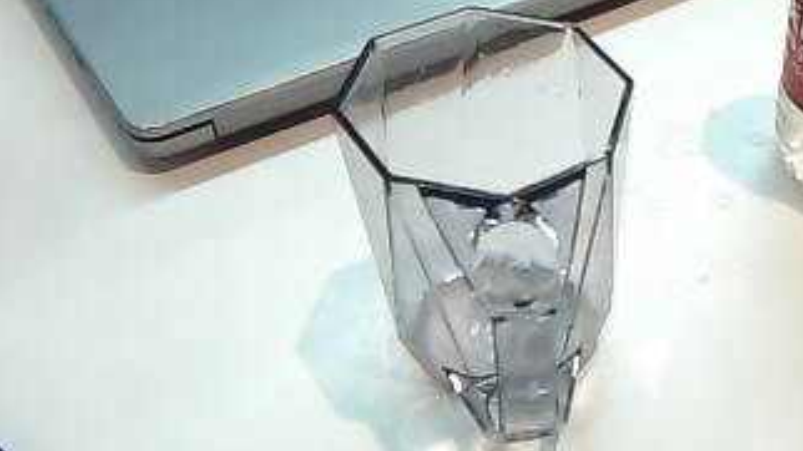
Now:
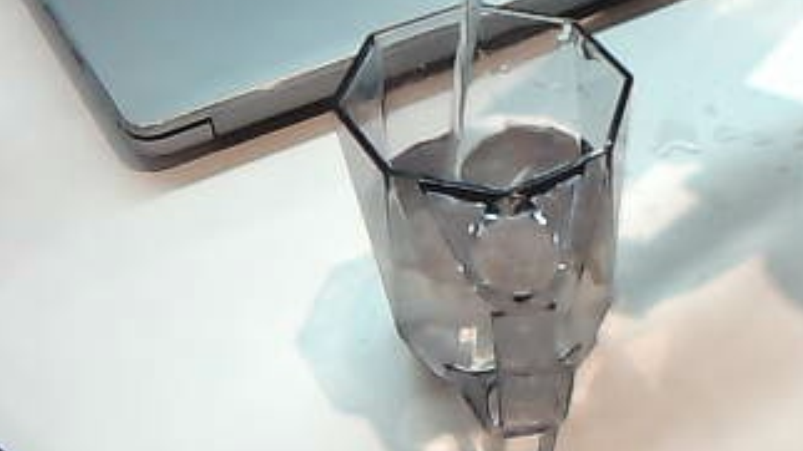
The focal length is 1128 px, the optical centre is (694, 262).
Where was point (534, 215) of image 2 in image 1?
[535, 220]
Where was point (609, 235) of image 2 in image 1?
[610, 240]
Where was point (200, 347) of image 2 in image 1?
[201, 350]
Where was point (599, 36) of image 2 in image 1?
[599, 39]
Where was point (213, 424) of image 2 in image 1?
[214, 427]
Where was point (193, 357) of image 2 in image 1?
[194, 360]
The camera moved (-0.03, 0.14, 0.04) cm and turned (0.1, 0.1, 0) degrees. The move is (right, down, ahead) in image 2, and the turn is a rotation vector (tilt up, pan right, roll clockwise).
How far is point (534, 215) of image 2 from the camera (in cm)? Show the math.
Match in image 1: (535, 220)
Lens distortion: small
With the camera's turn undone = (535, 220) rotated by (-0.1, -0.1, 0) degrees = (533, 222)
Parallax in y = 222 - 215 = 7 px, too small to triangulate
Depth by eye: about 28.3 cm
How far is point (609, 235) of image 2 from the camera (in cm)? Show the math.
Match in image 1: (610, 240)
Lens distortion: small
With the camera's turn undone = (610, 240) rotated by (-0.1, -0.1, 0) degrees = (608, 242)
Parallax in y = 242 - 235 = 7 px, too small to triangulate
Depth by eye: about 33.1 cm
